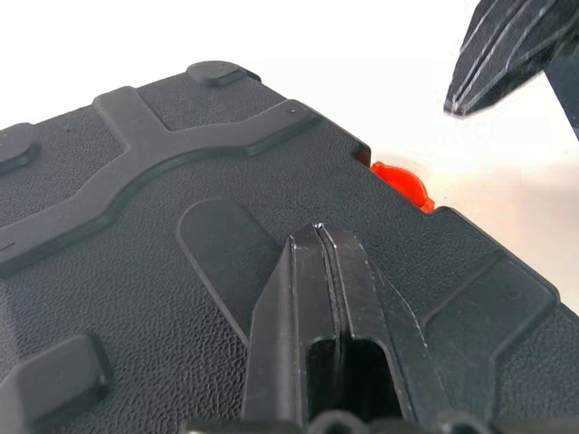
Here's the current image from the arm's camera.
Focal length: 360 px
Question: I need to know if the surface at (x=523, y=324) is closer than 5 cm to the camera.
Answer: No

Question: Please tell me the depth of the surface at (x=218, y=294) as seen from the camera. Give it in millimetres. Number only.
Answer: 92

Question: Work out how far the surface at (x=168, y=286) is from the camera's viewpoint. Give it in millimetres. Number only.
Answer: 96

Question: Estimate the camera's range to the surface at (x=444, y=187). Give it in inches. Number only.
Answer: 7.4

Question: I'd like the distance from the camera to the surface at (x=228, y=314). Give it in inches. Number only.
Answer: 3.5

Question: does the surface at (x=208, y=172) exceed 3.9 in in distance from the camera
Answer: Yes

